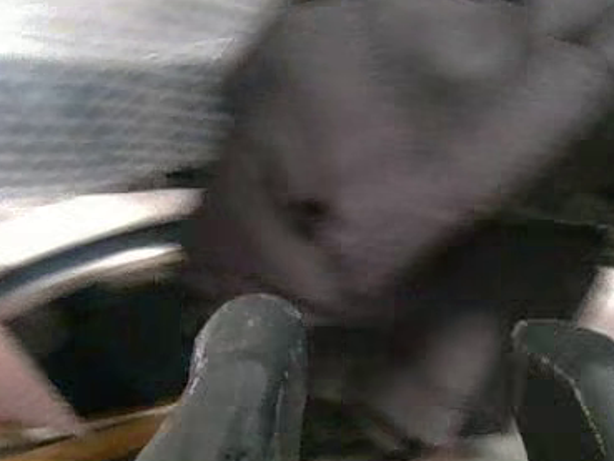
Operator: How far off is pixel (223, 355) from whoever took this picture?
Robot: 7.5cm
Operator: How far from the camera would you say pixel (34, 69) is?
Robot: 23.6cm
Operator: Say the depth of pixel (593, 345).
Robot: 8.0cm
